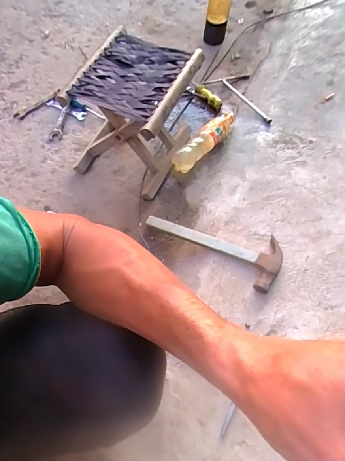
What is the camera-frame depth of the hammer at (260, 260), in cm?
70.1
